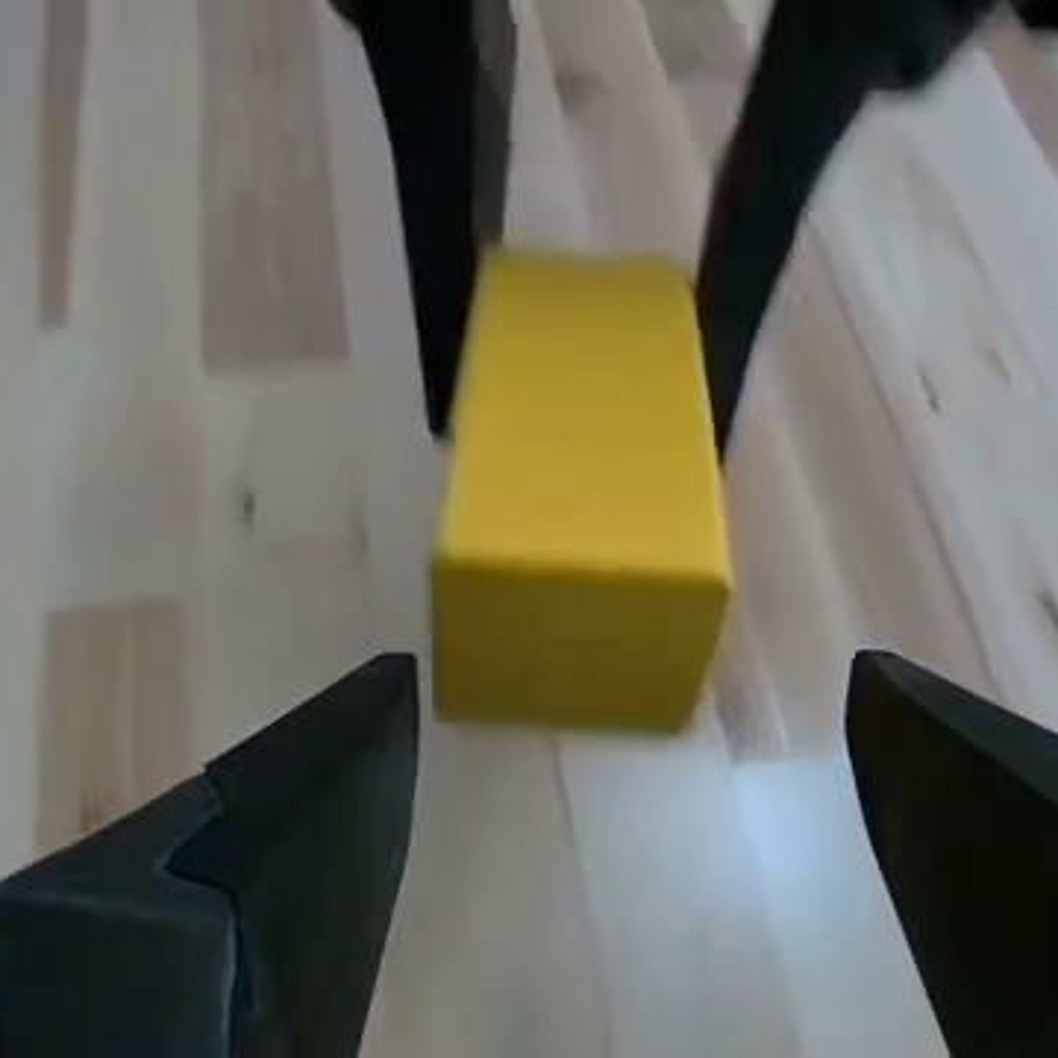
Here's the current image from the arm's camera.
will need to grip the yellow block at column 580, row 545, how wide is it 2.8 cm
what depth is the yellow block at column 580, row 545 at 9.0 cm
